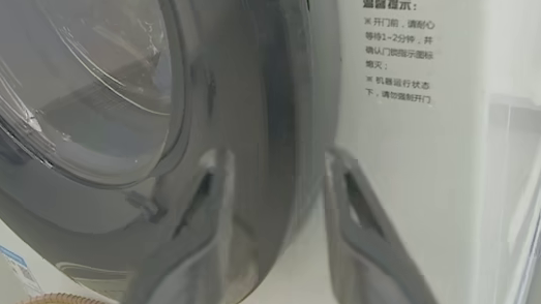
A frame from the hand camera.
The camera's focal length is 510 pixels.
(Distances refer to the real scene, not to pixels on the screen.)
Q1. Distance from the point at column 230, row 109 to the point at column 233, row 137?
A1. ~1.5 cm

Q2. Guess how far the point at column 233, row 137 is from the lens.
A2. ~23.4 cm

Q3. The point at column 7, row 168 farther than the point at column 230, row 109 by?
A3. ~20.9 cm

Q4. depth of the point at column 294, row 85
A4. ~20.4 cm

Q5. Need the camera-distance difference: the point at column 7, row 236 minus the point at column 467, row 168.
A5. ~37.4 cm

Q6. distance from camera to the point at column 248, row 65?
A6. ~20.5 cm

